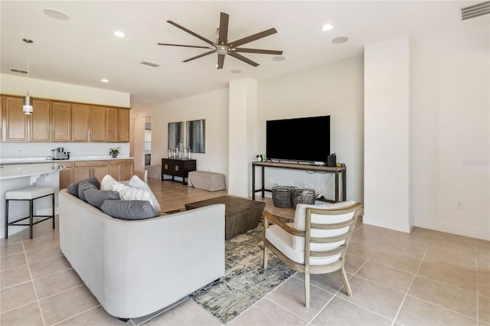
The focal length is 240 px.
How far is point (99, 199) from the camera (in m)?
2.095
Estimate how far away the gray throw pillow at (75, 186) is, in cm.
268.2
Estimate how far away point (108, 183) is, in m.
2.688
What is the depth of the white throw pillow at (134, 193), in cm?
226.0
